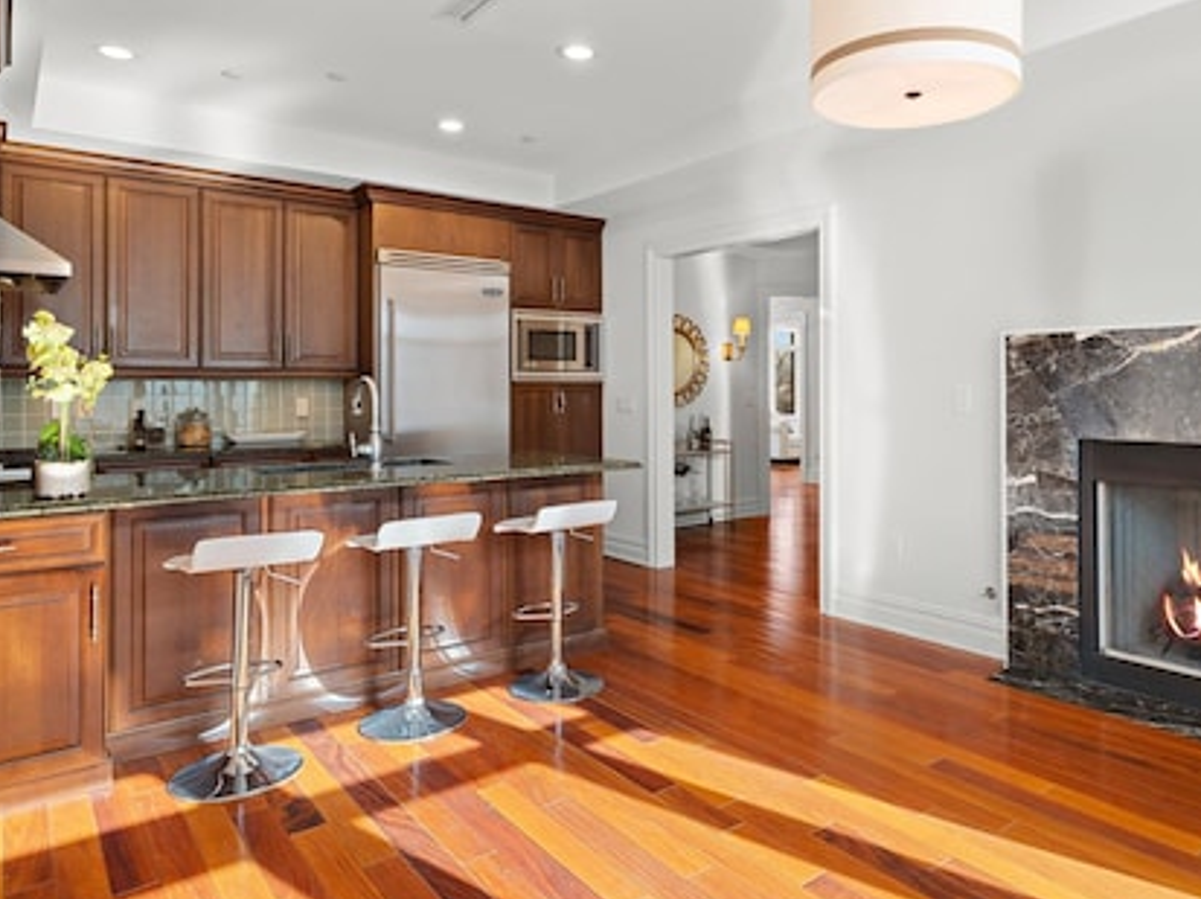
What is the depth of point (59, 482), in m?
2.844
